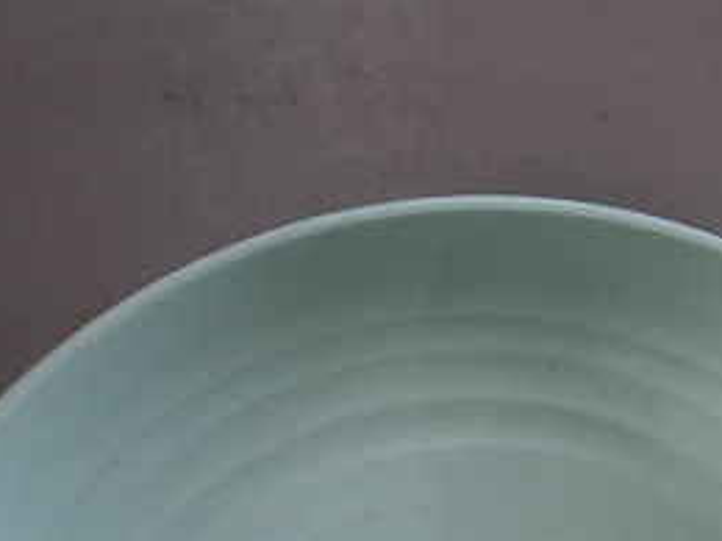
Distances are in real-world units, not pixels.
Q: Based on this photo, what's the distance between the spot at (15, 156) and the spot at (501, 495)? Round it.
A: 11 cm
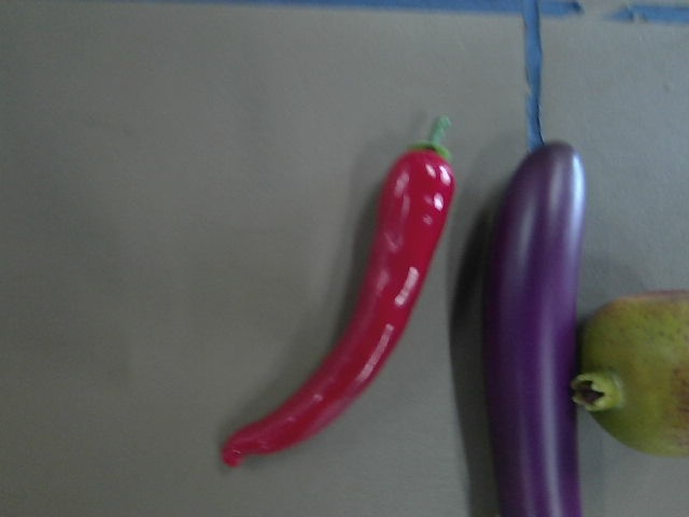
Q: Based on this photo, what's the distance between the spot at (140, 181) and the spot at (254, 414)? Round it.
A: 12 cm
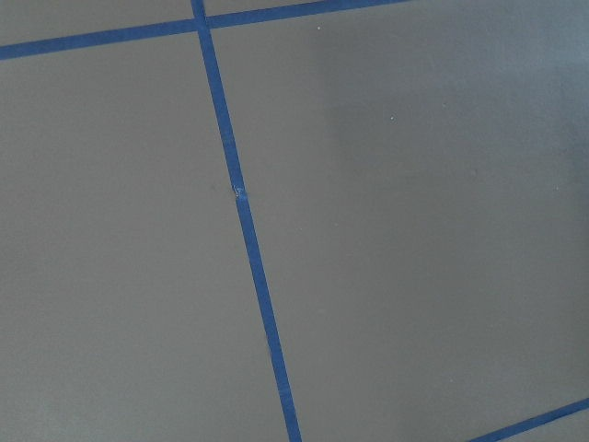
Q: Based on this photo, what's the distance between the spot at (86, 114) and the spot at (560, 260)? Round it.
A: 42 cm
